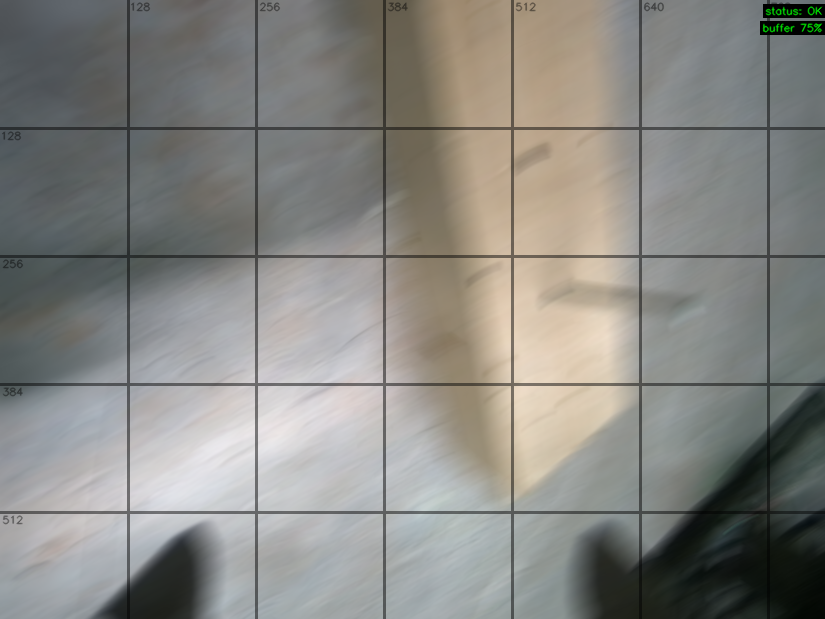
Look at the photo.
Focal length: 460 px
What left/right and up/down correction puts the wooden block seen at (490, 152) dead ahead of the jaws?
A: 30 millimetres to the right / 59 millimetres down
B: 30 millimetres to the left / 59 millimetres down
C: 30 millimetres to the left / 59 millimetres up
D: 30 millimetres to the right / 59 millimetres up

D

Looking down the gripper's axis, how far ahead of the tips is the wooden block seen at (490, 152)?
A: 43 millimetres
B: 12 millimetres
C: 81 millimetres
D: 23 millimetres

C

